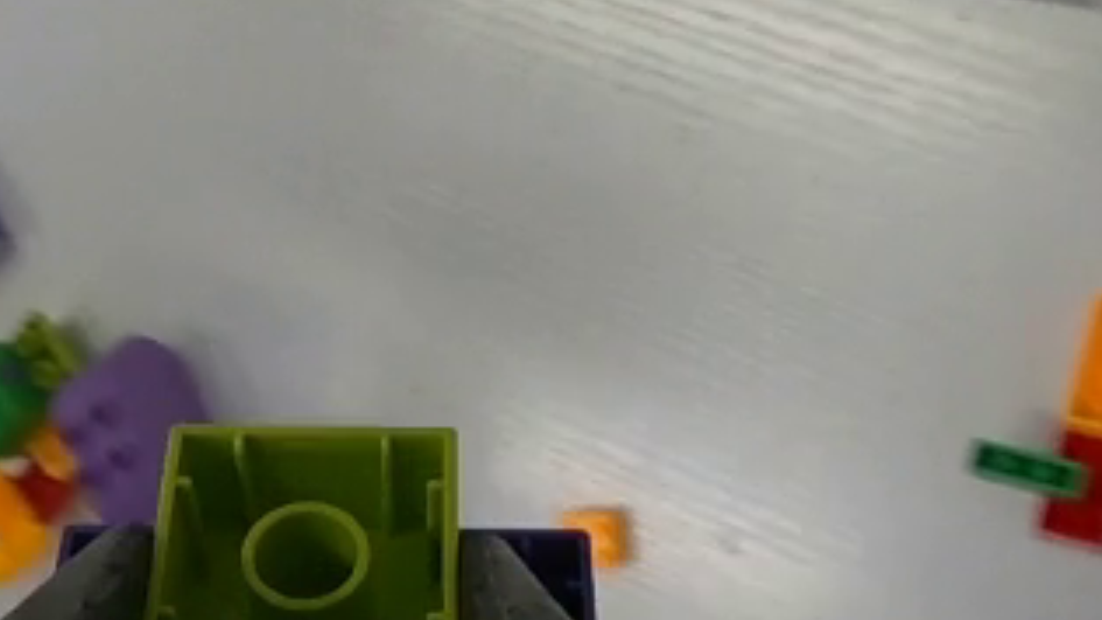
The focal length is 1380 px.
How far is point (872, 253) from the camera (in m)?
0.351
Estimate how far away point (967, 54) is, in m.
0.334
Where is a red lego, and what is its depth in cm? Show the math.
Position in the image: (1082, 520)
Endpoints: (1075, 542), (1100, 440)
Apparent size = √((1100 - 1075)² + (542 - 440)²) = 105 px
True size ≈ 2.4 cm
Depth = focal length · true size / apparent size = 1380 · 2.4 / 105 = 31.5 cm
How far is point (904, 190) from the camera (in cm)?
34.5
